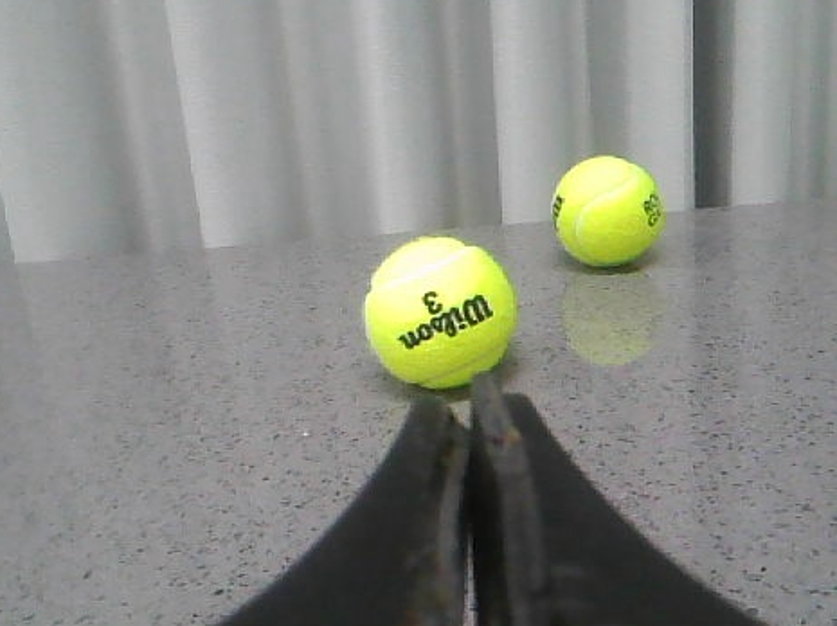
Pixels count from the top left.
A grasp on the Wilson ball near (441, 313) requires a jaw opening of about 6.8 cm.
Seen from the camera, the Wilson ball near (441, 313) lies at a depth of 37.0 cm.
